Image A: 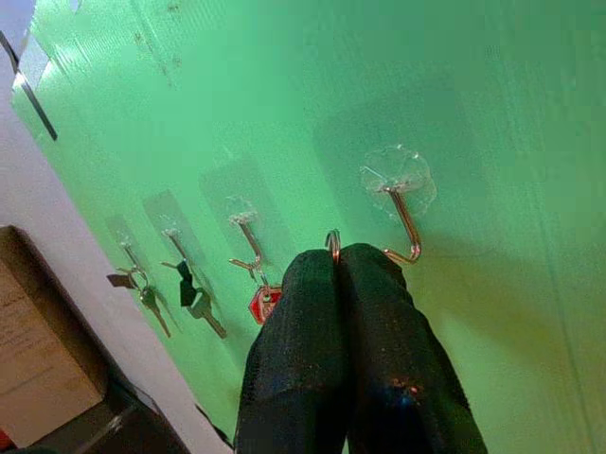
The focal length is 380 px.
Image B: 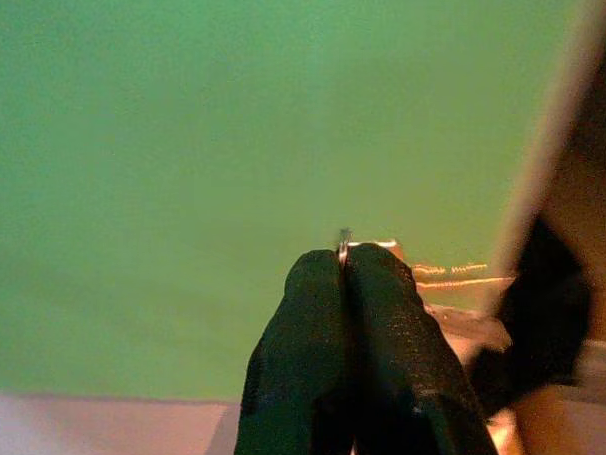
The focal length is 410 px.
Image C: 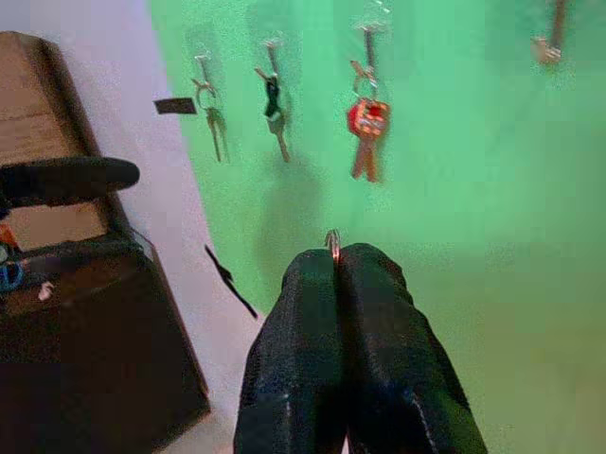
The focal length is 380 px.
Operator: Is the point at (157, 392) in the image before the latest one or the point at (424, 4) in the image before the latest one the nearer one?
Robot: the point at (424, 4) in the image before the latest one
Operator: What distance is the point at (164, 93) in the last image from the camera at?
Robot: ~41.2 cm
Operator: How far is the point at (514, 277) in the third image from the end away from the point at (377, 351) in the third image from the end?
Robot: ~6.5 cm
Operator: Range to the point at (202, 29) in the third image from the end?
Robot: ~14.3 cm
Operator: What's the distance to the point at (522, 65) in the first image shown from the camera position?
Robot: ~8.3 cm
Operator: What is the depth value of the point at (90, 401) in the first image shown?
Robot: ~75.2 cm
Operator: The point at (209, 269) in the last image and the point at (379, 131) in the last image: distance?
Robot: ~37.8 cm
